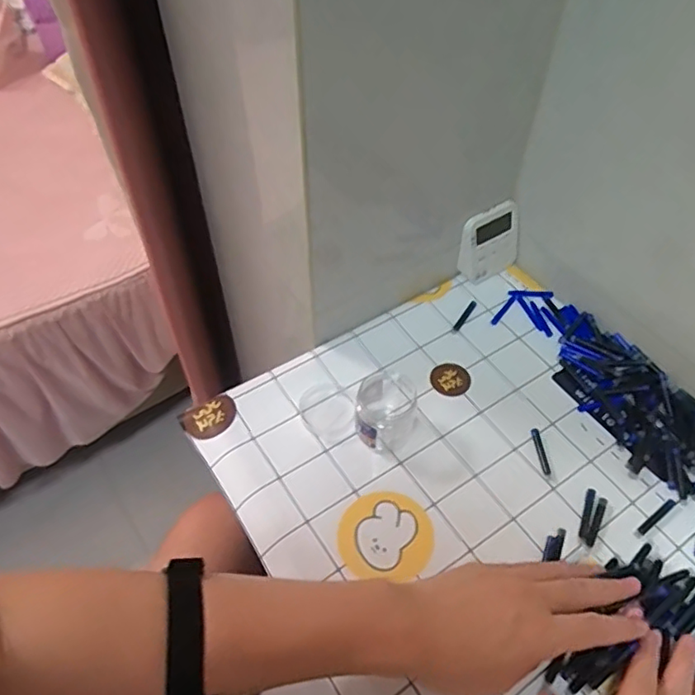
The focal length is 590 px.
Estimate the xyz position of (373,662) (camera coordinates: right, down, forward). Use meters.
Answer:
(0.016, 0.192, 0.362)

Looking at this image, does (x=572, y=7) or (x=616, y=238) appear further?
(x=616, y=238)

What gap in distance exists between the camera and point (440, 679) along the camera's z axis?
371 millimetres

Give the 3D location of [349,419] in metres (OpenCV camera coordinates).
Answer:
(0.002, 0.068, 0.560)

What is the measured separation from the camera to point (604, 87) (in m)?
0.528

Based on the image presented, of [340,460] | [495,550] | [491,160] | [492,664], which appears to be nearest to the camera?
[492,664]

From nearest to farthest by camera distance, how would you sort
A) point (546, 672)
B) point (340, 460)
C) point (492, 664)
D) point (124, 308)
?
point (492, 664) < point (546, 672) < point (340, 460) < point (124, 308)

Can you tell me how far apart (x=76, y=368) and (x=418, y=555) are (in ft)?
2.513

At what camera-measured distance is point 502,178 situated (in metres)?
0.633

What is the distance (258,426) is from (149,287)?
58.2cm

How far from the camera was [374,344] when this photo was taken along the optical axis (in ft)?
2.024

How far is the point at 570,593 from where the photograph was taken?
1.349ft

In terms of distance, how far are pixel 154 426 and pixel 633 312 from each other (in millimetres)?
1092

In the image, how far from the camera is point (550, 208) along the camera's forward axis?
0.633 meters

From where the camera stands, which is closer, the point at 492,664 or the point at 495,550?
the point at 492,664

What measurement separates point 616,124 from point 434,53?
0.181 metres

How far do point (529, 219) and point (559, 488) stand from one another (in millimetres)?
307

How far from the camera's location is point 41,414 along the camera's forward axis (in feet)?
3.459

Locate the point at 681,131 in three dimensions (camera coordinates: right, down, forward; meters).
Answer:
(0.283, -0.183, 0.487)

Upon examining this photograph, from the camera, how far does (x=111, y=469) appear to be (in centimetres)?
133.1

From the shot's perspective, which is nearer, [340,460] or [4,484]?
[340,460]

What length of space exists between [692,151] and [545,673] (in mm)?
432

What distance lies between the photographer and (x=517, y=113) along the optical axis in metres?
0.589
